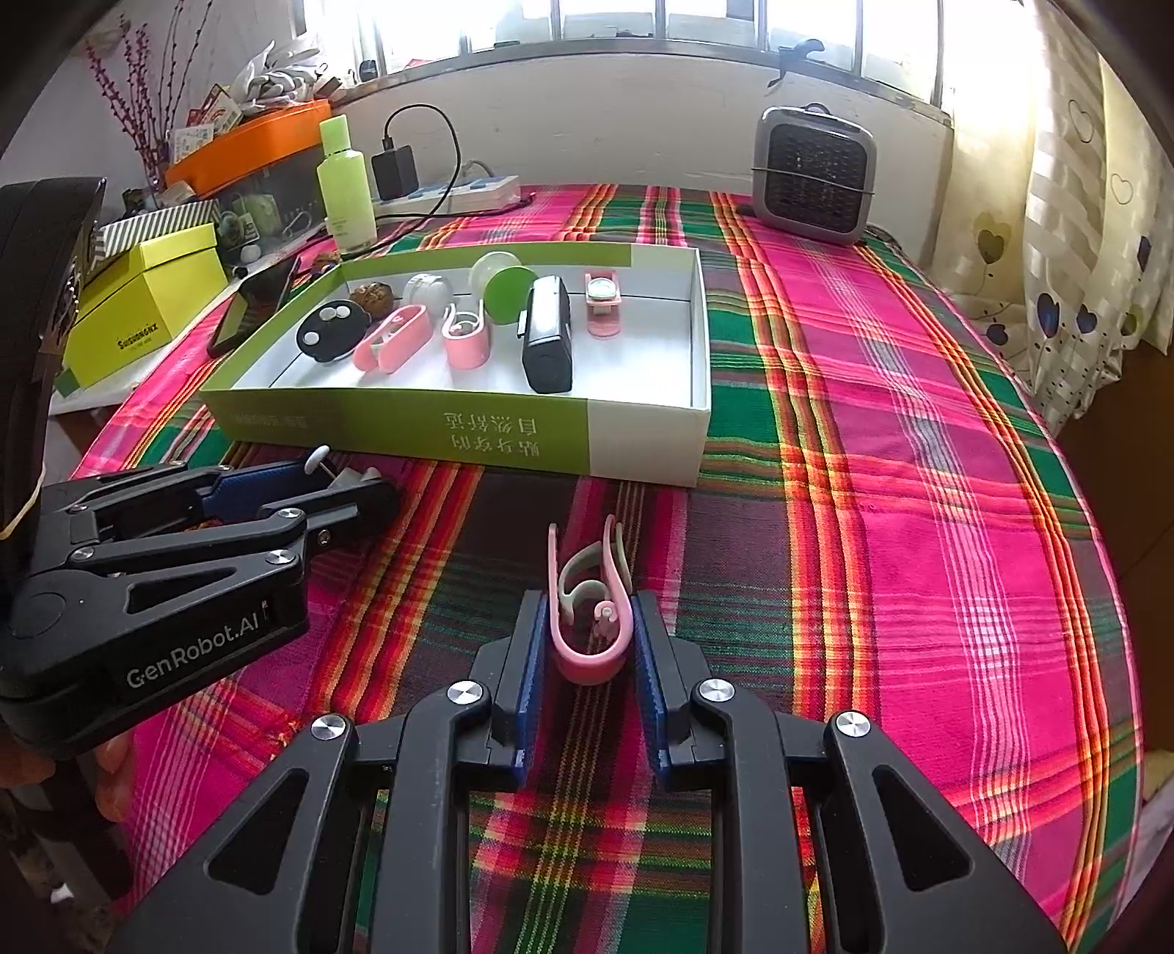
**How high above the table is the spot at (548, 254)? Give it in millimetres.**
About 29 mm

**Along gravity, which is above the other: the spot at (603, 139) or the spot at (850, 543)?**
The spot at (603, 139)

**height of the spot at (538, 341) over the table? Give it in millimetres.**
About 28 mm

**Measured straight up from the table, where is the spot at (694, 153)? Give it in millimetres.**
About 40 mm

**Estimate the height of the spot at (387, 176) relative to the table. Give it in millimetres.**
About 59 mm

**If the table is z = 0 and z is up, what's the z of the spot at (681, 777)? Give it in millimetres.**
About 42 mm

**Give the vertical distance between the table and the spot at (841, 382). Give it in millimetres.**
About 0 mm

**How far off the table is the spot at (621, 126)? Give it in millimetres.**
About 77 mm

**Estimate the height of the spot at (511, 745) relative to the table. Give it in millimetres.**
About 42 mm

